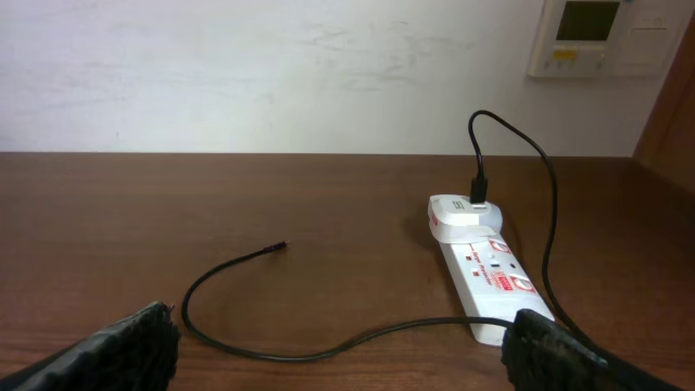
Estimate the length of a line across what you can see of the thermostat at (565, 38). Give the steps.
Physical size ≈ 13.3 cm
Edges: (535, 38), (618, 38)
Size in the image = 618 − 535 = 83 px
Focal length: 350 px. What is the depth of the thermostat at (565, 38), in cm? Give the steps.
Depth = focal length × physical size / size in the image = 350 × 13.3 / 83 = 56.1 cm
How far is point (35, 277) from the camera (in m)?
0.347
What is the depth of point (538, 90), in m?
0.586
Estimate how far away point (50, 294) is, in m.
0.327
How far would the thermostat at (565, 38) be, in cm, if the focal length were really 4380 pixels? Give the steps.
Depth = focal length × physical size / size in the image = 4380 × 13.3 / 83 = 701.9 cm
